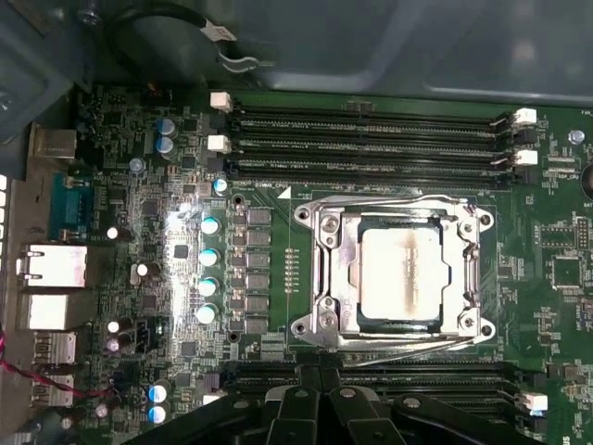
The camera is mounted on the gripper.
Q1. How far from the camera would you say the surface at column 88, row 130 is? No need to be exact. Reply in plain English.
A1. Along the camera's viewing axis, the surface at column 88, row 130 is 18 centimetres out.

Q2. Estimate the camera's range to the surface at column 195, row 66. No need to be exact. Reply in plain English.
A2. The depth at the surface at column 195, row 66 is 17 centimetres.

Q3. How far away from the viewer does the surface at column 313, row 144 sit? No need to be exact. Reply in plain English.
A3. The surface at column 313, row 144 appears at a camera distance of 19 centimetres.

Q4. How far is the surface at column 195, row 66 away from the surface at column 88, row 130? No need to be exact. Reply in plain English.
A4. Taking depth into account, the surface at column 195, row 66 and the surface at column 88, row 130 are 6 centimetres apart.

Q5. Tell me how far into the scene the surface at column 300, row 206 sits, measured from the camera. No need to be exact. Reply in plain English.
A5. The distance between the camera and the surface at column 300, row 206 comes out to 18 centimetres.

Q6. How long would a straight line from the surface at column 300, row 206 to the surface at column 425, row 269 be? No need to be exact. Reply in plain English.
A6. The surface at column 300, row 206 and the surface at column 425, row 269 sit about 7 centimetres from each other.

